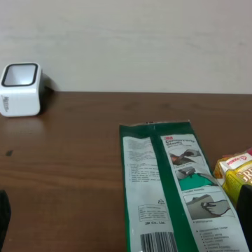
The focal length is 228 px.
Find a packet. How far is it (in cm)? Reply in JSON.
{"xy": [177, 189], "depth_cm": 30.2}
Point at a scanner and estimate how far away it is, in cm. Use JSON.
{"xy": [21, 89], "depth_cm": 47.6}
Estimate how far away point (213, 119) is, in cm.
49.6
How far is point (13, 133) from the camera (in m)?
0.446
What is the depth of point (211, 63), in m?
0.576
